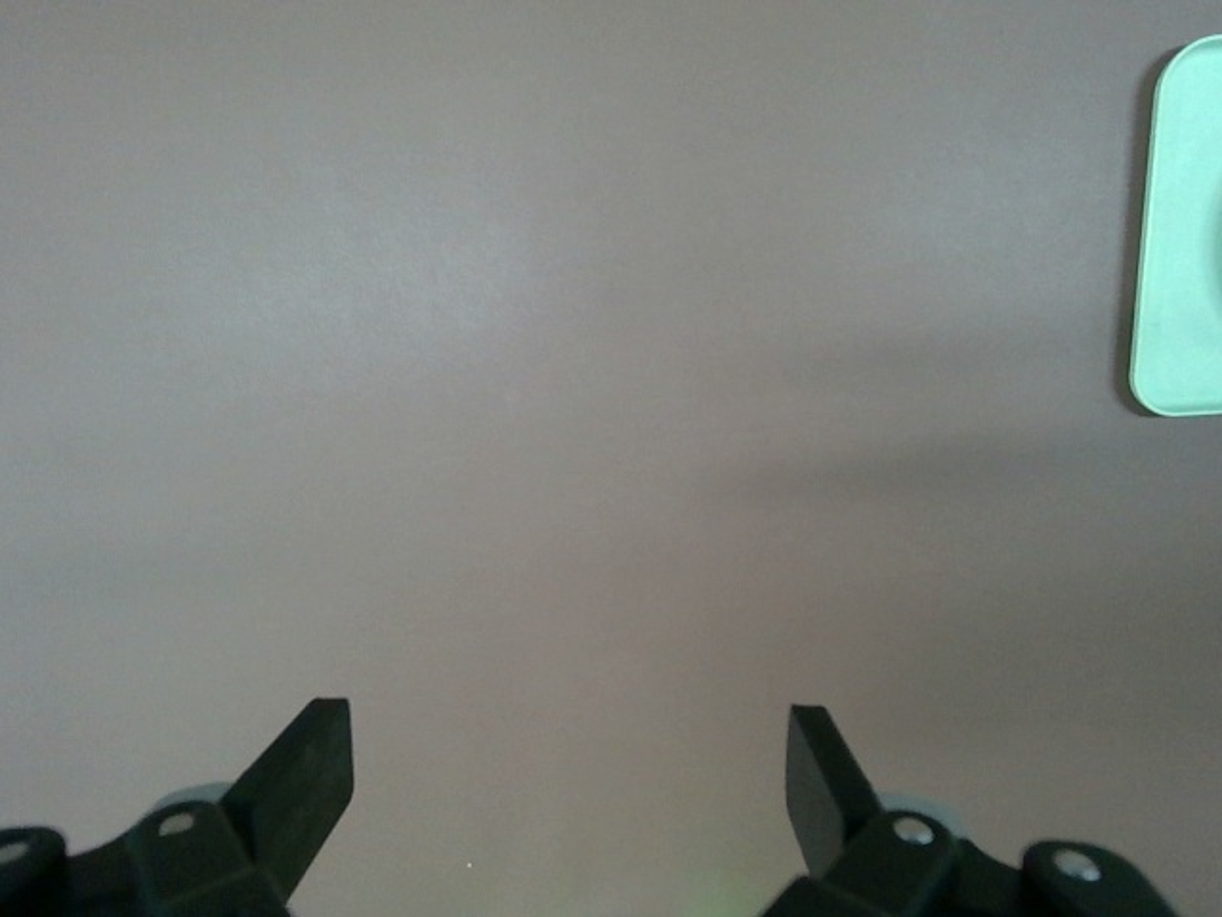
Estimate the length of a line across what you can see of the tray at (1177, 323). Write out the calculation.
Physical span ≈ 25.7 cm
Edge pixels: (1176, 56), (1176, 415)
Span in the image = 415 − 56 = 359 px
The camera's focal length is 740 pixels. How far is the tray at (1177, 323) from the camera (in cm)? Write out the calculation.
Distance = focal length × physical span ÷ span in the image = 740 × 25.7 ÷ 359 = 53.0 cm
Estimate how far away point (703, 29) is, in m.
0.529
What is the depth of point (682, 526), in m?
0.603
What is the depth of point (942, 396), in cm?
57.6
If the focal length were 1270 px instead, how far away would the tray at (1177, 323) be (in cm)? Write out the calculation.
Distance = focal length × physical span ÷ span in the image = 1270 × 25.7 ÷ 359 = 90.9 cm
